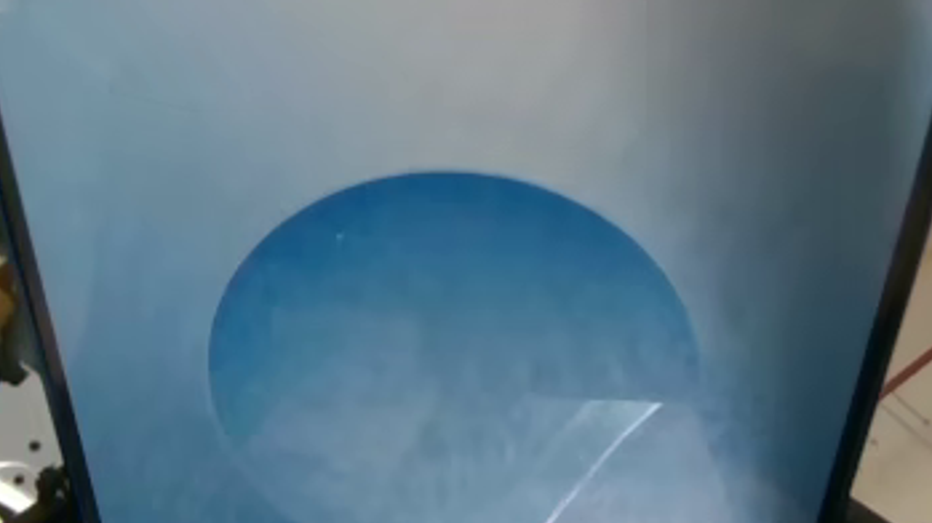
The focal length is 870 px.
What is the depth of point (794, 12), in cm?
6.3
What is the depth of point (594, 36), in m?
0.065
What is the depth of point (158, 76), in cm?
6.8
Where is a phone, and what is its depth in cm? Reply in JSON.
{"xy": [466, 60], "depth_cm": 6.6}
